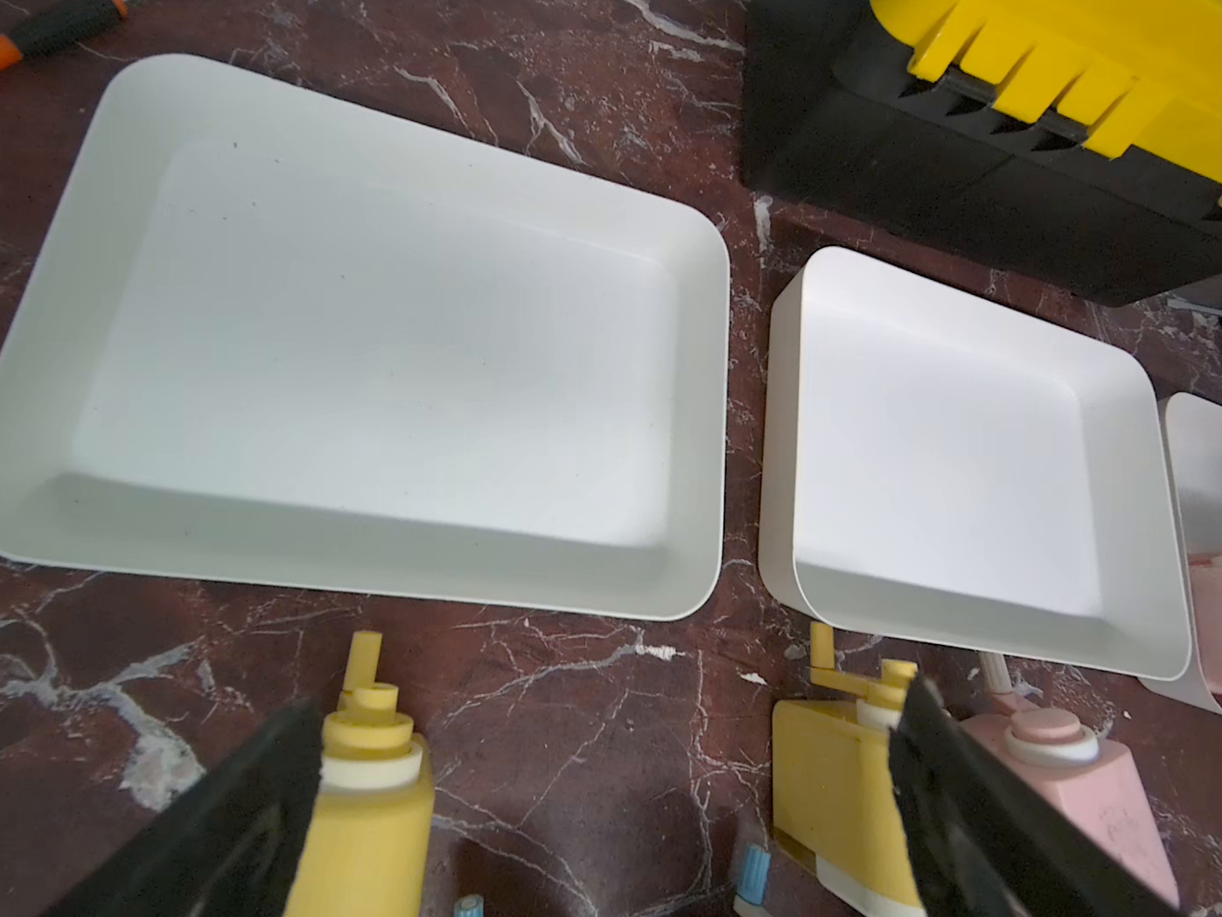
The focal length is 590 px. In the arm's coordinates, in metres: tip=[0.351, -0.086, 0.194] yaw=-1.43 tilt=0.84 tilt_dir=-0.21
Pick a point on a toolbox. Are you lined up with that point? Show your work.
Toolbox: pixel (1108, 77)
Where the gripper would land if it went straight down: (456, 639)
Gap right in the picture ≈ 0.232 m
Gap up in the picture ≈ 0.211 m
Picture right, in the arm's axes = (cos(yaw), sin(yaw)) = (cos(-1.43), sin(-1.43)) = (0.140, -0.990)
Picture up, in the arm's axes = (-sin(yaw), cos(yaw)) = (0.990, 0.140)
Move = gap right * picture right + gap up * picture up = 0.232 * (0.140, -0.990) + 0.211 * (0.990, 0.140) = (0.241, -0.200) m
New position = tip + move = (0.351, -0.086) + (0.241, -0.200) = (0.592, -0.286) m
Distance to move = sqrt(0.241^2 + (-0.200)^2) = 0.313 m
Lined up (within 0.02 m)? 0.313 >= 0.02, so no
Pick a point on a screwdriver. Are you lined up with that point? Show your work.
Screwdriver: pixel (94, 11)
Where the gripper would land if it went straight down: (456, 639)
Gap right in the picture ≈ -0.176 m
Gap up in the picture ≈ 0.248 m
Picture right, in the arm's axes = (cos(yaw), sin(yaw)) = (cos(-1.43), sin(-1.43)) = (0.140, -0.990)
Picture up, in the arm's axes = (-sin(yaw), cos(yaw)) = (0.990, 0.140)
Move = gap right * picture right + gap up * picture up = -0.176 * (0.140, -0.990) + 0.248 * (0.990, 0.140) = (0.221, 0.209) m
New position = tip + move = (0.351, -0.086) + (0.221, 0.209) = (0.572, 0.123) m
Distance to move = sqrt(0.221^2 + 0.209^2) = 0.304 m
Lined up (within 0.02 m)? 0.304 >= 0.02, so no
